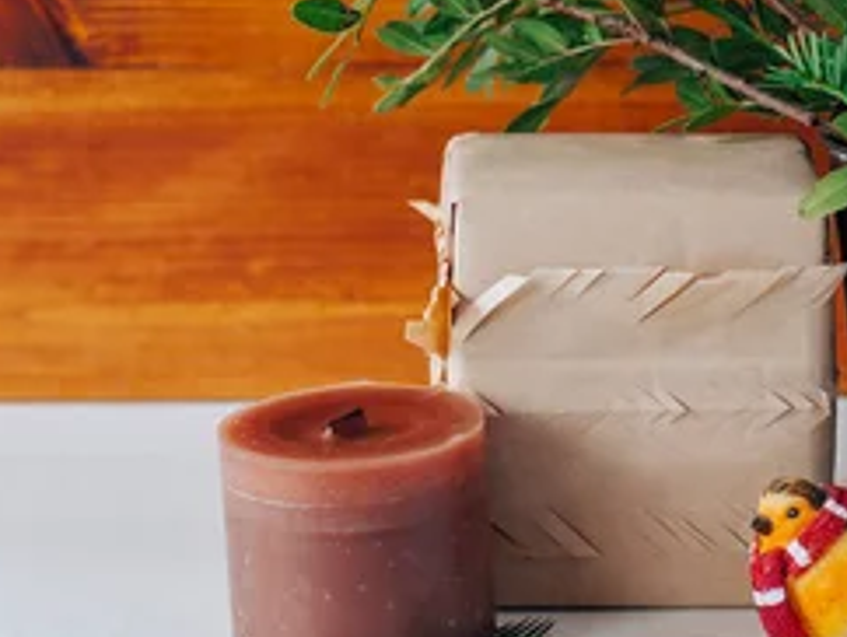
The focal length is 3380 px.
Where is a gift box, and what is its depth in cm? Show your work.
Position in the image: (635, 351)
Opposite edges: (621, 138), (645, 603)
Apparent size = sqrt((645 - 621)**2 + (603 - 138)**2) = 466 px
Physical size ~ 12.4 cm
Depth = focal length * physical size / apparent size = 3380 * 12.4 / 466 = 89.9 cm
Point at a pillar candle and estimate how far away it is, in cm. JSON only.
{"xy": [358, 533], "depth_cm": 84.7}
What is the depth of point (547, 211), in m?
0.895
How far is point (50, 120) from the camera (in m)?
1.095
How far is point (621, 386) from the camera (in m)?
0.897
